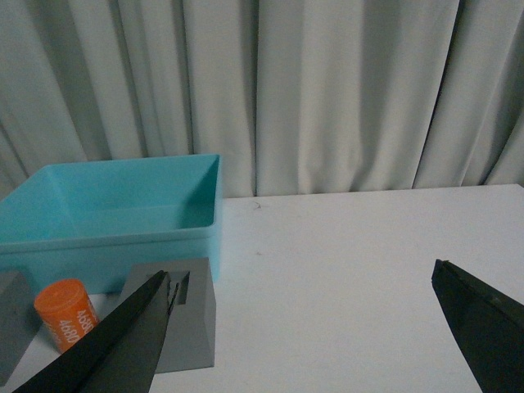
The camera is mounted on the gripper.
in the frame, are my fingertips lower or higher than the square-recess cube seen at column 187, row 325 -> higher
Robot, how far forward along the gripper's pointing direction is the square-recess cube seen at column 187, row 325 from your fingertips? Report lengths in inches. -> 5.2
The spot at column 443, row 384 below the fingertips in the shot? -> yes
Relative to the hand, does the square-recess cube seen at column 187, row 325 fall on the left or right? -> left
